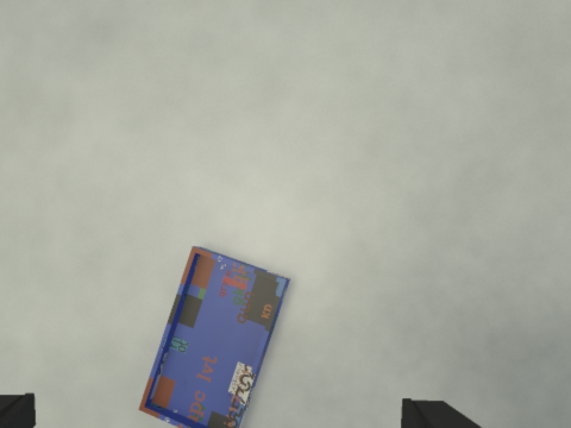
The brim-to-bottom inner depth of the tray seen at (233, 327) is 0.3 inches.
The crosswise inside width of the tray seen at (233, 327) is 1.6 inches.
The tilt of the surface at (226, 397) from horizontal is 0 deg.
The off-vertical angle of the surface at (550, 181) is 90 deg.
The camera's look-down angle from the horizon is 79 deg.
